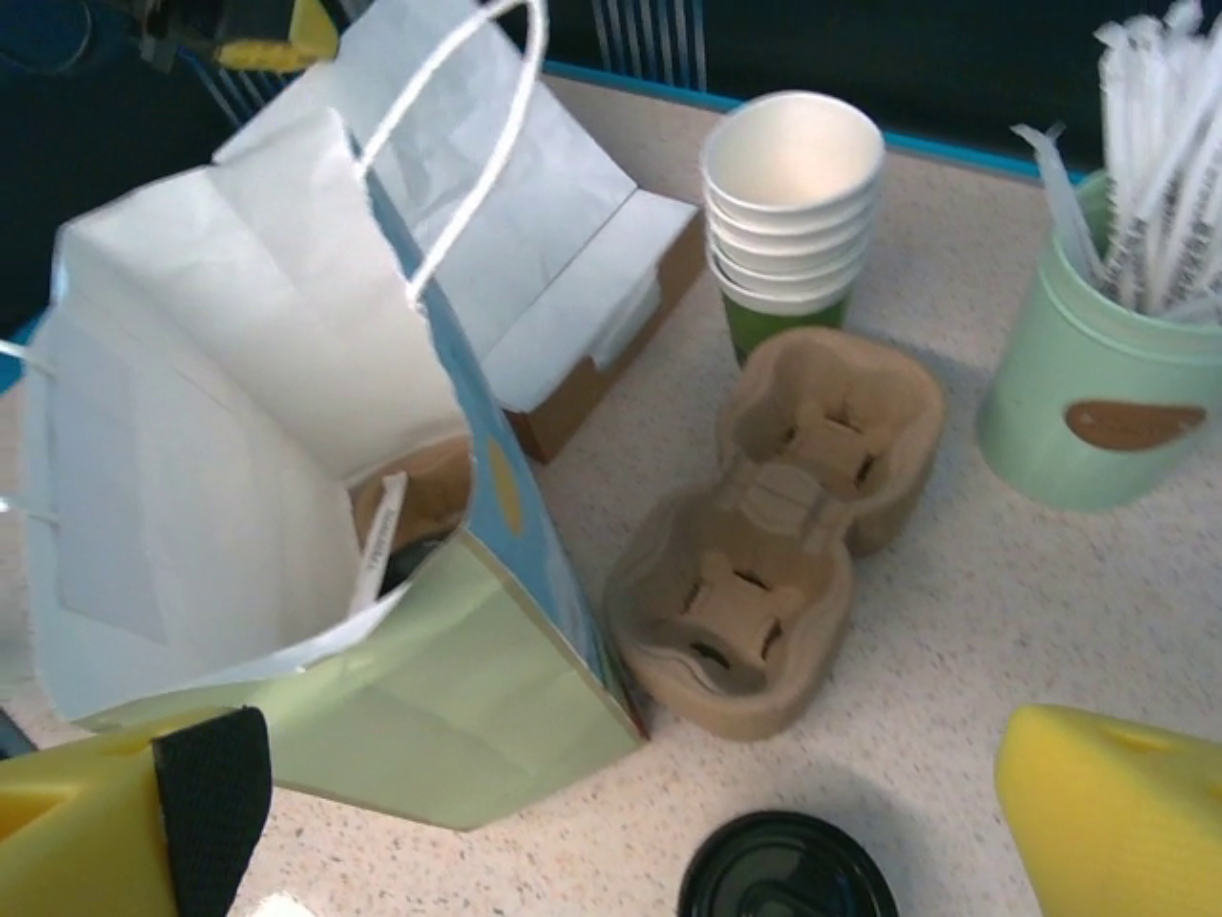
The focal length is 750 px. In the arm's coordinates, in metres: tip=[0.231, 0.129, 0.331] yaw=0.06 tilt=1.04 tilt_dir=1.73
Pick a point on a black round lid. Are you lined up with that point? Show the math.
Black round lid: at (770, 864)
Going straight down, the gripper lands at: (727, 884)
Gap right in the picture ≈ 0.019 m
Gap up in the picture ≈ 0.007 m
Picture right, in the arm's axes = (cos(yaw), sin(yaw)) = (cos(0.06), sin(0.06)) = (0.998, 0.060)
Picture up, in the arm's axes = (-sin(yaw), cos(yaw)) = (-0.060, 0.998)
Move = gap right × picture right + gap up × picture up = 0.019 × (0.998, 0.060) + 0.007 × (-0.060, 0.998) = (0.019, 0.008) m
Goal = tip + move = (0.231, 0.129) + (0.019, 0.008) = (0.250, 0.137) m
Distance to move = √(0.019² + 0.008²) = 0.021 m
Lined up (within 0.02 m)? 0.021 ≥ 0.02, so no
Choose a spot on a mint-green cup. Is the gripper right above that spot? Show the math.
Mint-green cup: at (1104, 392)
Going straight down, the gripper lands at: (727, 884)
Gap right in the picture ≈ 0.195 m
Gap up in the picture ≈ 0.195 m
Picture right, in the arm's axes = (cos(yaw), sin(yaw)) = (cos(0.06), sin(0.06)) = (0.998, 0.060)
Picture up, in the arm's axes = (-sin(yaw), cos(yaw)) = (-0.060, 0.998)
Move = gap right × picture right + gap up × picture up = 0.195 × (0.998, 0.060) + 0.195 × (-0.060, 0.998) = (0.183, 0.206) m
Goal = tip + move = (0.231, 0.129) + (0.183, 0.206) = (0.414, 0.335) m
Distance to move = √(0.183² + 0.206²) = 0.276 m
Lined up (within 0.02 m)? 0.276 ≥ 0.02, so no
